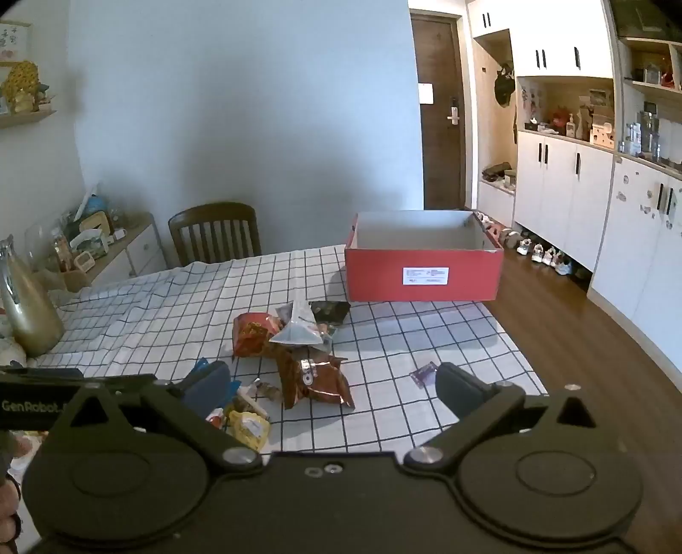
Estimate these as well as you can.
<question>Tell me if the surface at (x=231, y=416) is beyond 0.2 meters from the camera. Reply YES or NO.</question>
<answer>YES</answer>
<question>The surface at (x=371, y=181) and the surface at (x=452, y=131): which one is nearer to the camera?</question>
<answer>surface at (x=371, y=181)</answer>
<question>Can you estimate how far the surface at (x=231, y=416) is from the surface at (x=571, y=248) (metres)? Round it.</question>
<answer>2.3</answer>
